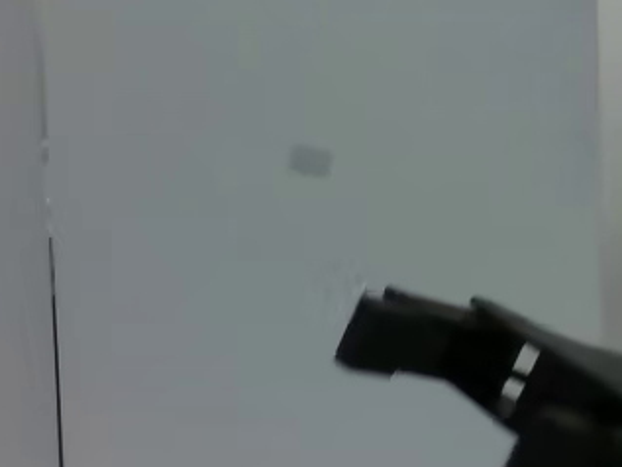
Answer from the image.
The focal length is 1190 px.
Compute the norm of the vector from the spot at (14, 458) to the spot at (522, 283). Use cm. 37.4 cm.
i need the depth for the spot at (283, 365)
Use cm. 88.1 cm.
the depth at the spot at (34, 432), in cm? 86.8 cm.
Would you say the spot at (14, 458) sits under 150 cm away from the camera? Yes.
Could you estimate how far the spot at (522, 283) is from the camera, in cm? 84.8 cm.
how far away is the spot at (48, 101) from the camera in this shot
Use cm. 88.9 cm.
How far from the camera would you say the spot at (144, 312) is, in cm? 89.6 cm.
